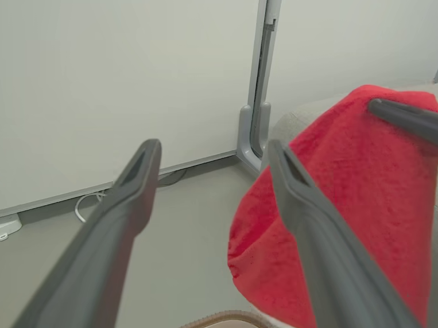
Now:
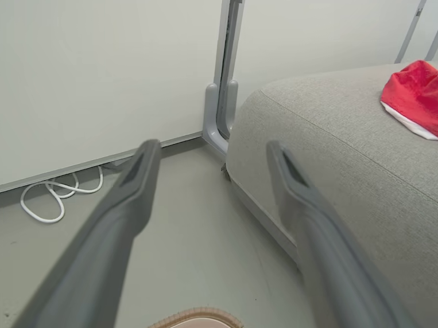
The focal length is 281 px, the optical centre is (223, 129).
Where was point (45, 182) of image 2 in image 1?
[96, 194]
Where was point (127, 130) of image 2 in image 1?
[168, 148]
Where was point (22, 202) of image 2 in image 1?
[77, 210]
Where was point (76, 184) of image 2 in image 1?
hidden
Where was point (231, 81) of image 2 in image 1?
[264, 103]
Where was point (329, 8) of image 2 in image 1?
[360, 31]
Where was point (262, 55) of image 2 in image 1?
[294, 78]
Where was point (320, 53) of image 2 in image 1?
[352, 74]
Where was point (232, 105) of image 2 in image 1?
[265, 126]
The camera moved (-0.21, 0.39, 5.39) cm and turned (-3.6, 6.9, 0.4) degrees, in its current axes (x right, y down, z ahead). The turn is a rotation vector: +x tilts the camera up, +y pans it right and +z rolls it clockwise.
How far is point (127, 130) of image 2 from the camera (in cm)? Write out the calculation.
Same point in image 1: (168, 148)
Lens distortion: small
Without the rotation = (168, 148) rotated by (3.6, -6.9, -0.4) degrees = (132, 131)
Shift in x = 132 − 127 = 5 px, too small to triangulate
Estimated depth ≈ 75.4 cm
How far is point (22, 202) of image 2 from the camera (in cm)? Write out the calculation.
Same point in image 1: (77, 210)
Lens distortion: too large to triangulate
Estimated depth ≈ 68.3 cm
